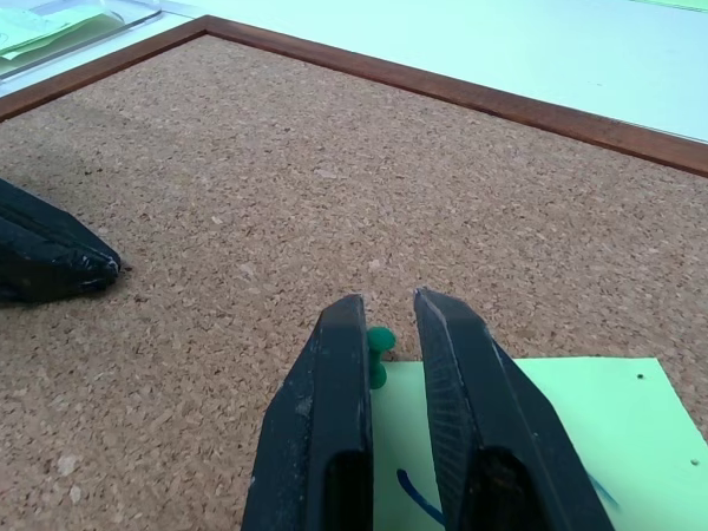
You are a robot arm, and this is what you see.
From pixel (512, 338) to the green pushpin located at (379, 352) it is 3.3cm.
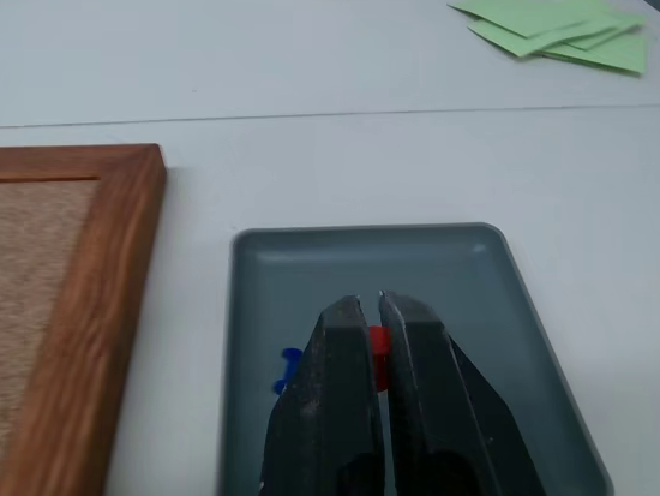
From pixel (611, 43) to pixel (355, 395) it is 35.1cm.
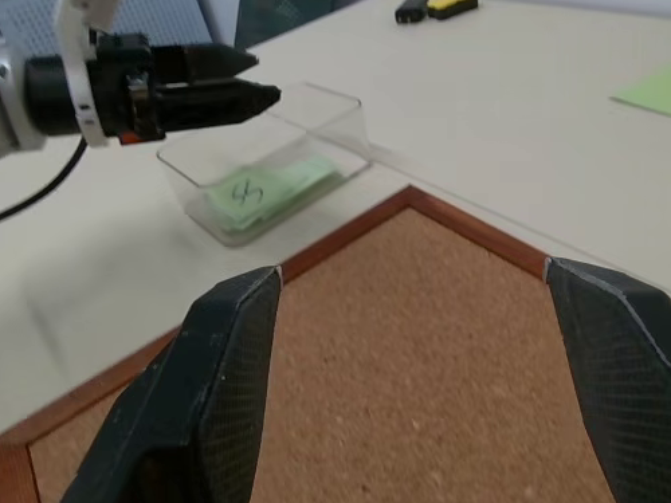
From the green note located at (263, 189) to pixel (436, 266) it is 15.4cm.
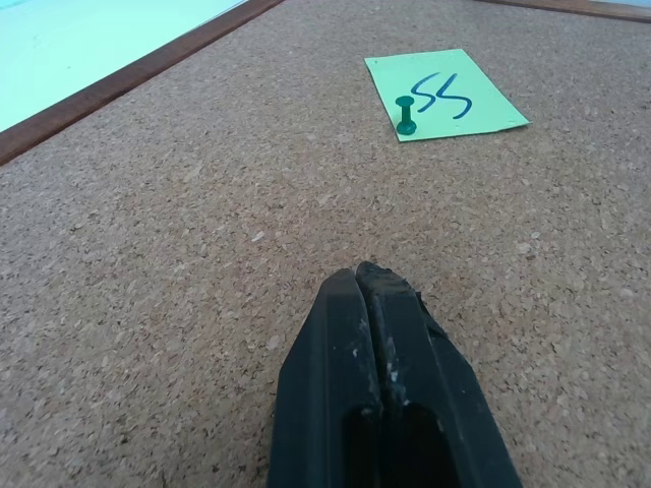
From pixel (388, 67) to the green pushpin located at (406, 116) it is 5.2cm.
